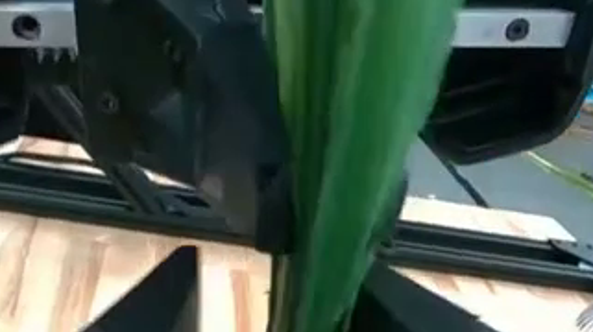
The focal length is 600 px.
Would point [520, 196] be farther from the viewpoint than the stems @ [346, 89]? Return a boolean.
True
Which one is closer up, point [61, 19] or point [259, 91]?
point [259, 91]
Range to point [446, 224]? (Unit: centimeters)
75.6
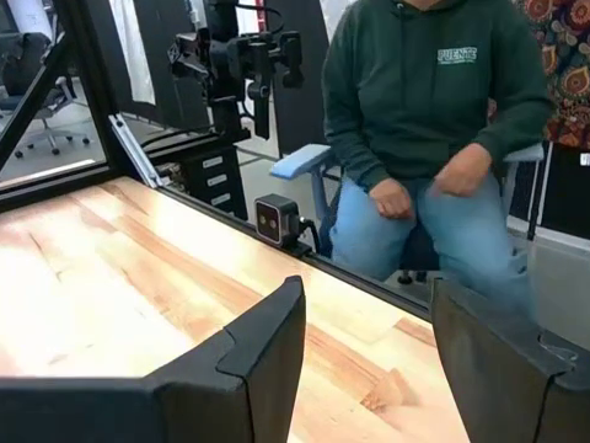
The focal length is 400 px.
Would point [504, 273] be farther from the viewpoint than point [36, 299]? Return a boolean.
True
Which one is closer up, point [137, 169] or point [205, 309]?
point [205, 309]
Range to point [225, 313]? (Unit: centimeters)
36.7
